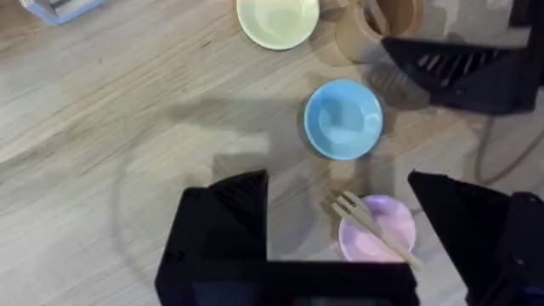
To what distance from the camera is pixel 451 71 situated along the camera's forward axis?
0.217 meters

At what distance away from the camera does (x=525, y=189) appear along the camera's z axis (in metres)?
0.336

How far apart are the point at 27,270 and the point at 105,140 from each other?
14.8 centimetres

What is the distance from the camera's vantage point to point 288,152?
31.6 cm

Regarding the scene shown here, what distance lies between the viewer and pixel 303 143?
317 mm

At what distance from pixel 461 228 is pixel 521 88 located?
142mm

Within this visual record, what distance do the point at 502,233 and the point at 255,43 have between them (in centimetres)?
26.4

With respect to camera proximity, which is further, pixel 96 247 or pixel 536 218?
pixel 96 247

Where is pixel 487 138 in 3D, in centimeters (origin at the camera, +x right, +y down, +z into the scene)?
(23.3, -1.8, 33.1)

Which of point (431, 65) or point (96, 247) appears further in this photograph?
point (96, 247)

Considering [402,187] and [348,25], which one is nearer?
[348,25]

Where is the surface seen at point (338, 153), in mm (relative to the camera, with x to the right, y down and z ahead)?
(69, -3, 310)

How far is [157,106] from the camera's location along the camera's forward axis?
1.004 feet

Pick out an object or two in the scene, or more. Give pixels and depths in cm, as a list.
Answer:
- light blue plate [342, 120]: 31.5 cm
- pink plate [393, 219]: 31.8 cm

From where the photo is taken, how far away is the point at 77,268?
305mm

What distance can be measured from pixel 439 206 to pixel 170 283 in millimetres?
113

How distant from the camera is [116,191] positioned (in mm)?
306

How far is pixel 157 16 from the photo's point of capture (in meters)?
0.303
